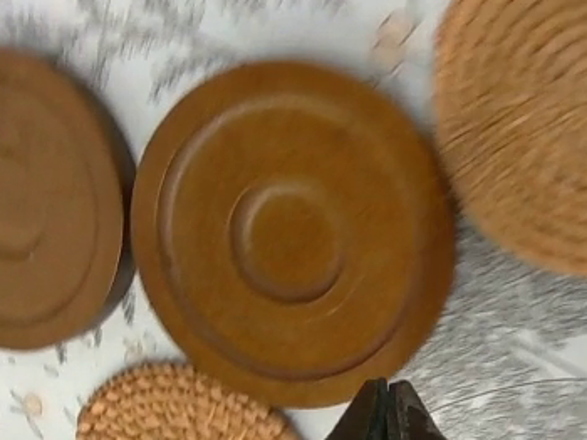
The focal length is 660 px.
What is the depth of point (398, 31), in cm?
19.4
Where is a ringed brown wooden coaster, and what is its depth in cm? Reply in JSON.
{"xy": [7, 167], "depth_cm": 23.6}
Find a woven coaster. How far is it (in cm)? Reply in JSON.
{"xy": [163, 435], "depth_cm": 24.2}
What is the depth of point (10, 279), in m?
0.244
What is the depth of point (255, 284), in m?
0.216
